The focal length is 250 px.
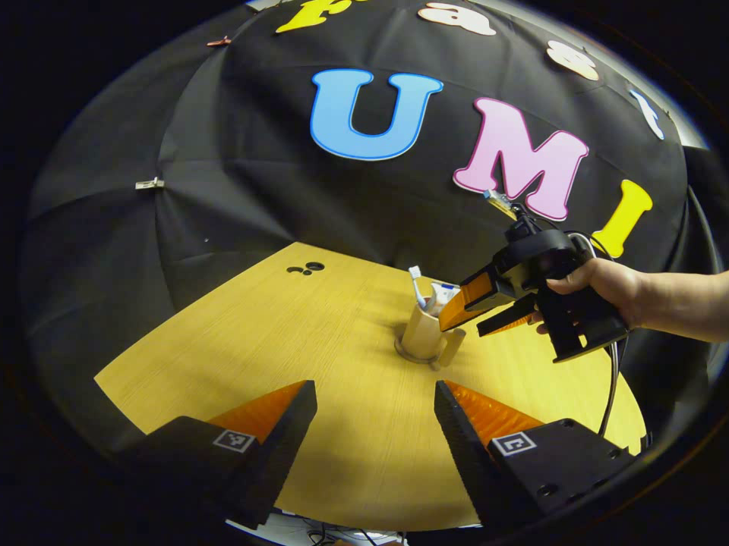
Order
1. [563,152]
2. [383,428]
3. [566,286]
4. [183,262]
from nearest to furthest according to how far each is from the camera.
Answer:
1. [566,286]
2. [383,428]
3. [563,152]
4. [183,262]

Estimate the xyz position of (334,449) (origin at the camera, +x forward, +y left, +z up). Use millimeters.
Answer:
(222, 41, -243)

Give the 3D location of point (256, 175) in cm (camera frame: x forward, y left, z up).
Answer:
(62.4, 32.6, 33.0)

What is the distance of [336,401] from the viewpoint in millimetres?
295

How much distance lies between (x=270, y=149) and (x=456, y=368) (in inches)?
30.74

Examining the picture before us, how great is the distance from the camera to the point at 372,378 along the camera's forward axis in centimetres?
35.0

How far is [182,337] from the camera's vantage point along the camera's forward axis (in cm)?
31.6

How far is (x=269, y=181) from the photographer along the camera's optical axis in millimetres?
638

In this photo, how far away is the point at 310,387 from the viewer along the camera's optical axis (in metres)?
0.141

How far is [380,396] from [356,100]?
0.738 m

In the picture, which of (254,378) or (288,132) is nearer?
(254,378)

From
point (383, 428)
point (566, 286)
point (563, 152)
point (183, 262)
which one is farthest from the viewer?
point (183, 262)

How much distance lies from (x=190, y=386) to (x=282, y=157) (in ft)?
2.154

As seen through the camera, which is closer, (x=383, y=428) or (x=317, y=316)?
(x=383, y=428)

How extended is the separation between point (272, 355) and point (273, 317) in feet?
0.339

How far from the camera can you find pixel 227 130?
1.748 feet

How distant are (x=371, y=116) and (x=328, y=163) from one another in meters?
0.189

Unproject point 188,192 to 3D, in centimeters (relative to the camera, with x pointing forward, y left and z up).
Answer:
(56.0, 53.7, 28.0)

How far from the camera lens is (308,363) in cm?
35.4

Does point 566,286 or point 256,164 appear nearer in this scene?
point 566,286

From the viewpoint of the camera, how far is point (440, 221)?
64.2cm

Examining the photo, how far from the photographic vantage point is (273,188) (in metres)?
0.652

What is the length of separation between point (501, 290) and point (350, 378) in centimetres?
26.2
